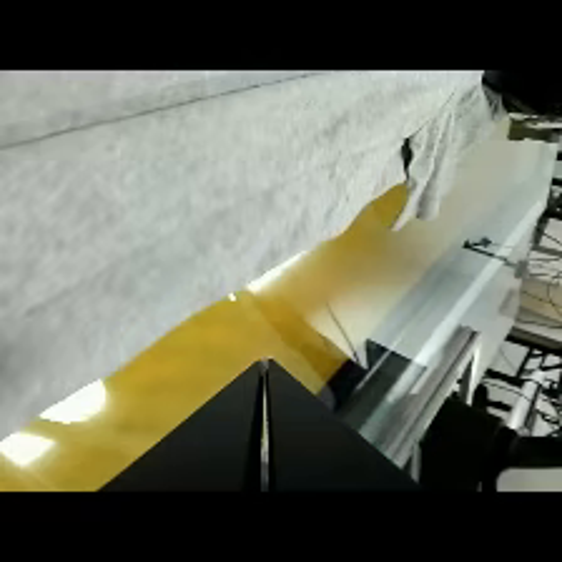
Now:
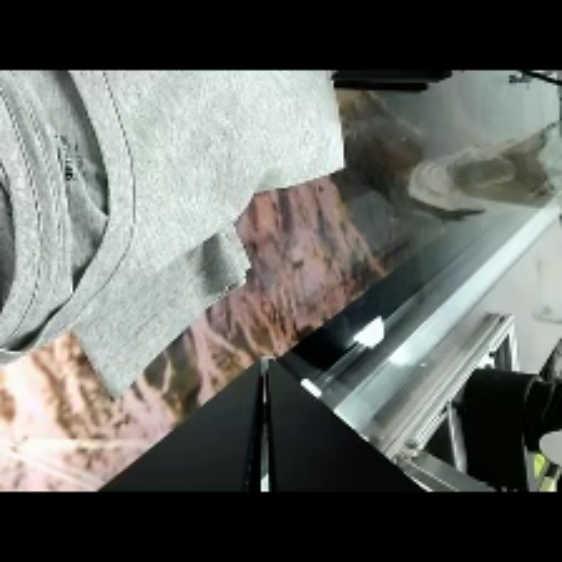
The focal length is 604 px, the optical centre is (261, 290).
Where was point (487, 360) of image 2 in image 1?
[454, 386]
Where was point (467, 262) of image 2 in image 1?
[456, 289]
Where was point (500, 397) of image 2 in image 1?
[463, 440]
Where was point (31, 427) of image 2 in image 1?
out of view
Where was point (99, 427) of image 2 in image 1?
out of view
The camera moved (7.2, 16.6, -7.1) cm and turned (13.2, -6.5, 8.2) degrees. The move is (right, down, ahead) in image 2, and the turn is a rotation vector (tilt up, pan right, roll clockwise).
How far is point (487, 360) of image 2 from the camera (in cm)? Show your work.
Match in image 1: (454, 386)
Lens distortion: small
Without the rotation = (454, 386) rotated by (-13.2, 6.5, -8.2) degrees = (572, 507)
Parallax in y = 507 - 360 = 147 px
Pixels from centre = 507 - 290 = 217 px
Depth = (focal length * move down - pixels from centre * move ahead) / parallax = (604 * 16.6 - 217 * (-7.1)) / 147 = (10026.4 - (-1540.7)) / 147 = 11567.1 / 147 = 78.7 cm
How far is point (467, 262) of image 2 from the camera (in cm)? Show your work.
Match in image 1: (456, 289)
Lens distortion: small
Without the rotation = (456, 289) rotated by (-13.2, 6.5, -8.2) degrees = (548, 398)
Parallax in y = 398 - 262 = 136 px
Pixels from centre = 398 - 290 = 108 px
Depth = (focal length * move down - pixels from centre * move ahead) / parallax = (604 * 16.6 - 108 * (-7.1)) / 136 = (10026.4 - (-766.8)) / 136 = 10793.2 / 136 = 79.4 cm
